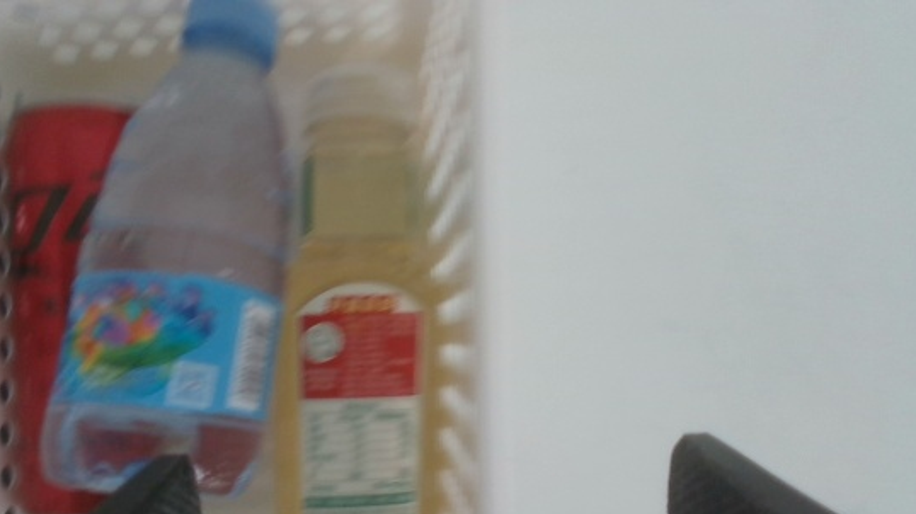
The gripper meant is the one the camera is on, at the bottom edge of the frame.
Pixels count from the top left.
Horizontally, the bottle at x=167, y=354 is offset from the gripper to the left.
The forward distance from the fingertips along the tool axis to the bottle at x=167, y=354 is 10 cm.
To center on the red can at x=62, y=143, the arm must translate left.
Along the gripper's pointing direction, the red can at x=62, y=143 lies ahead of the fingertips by 17 cm.
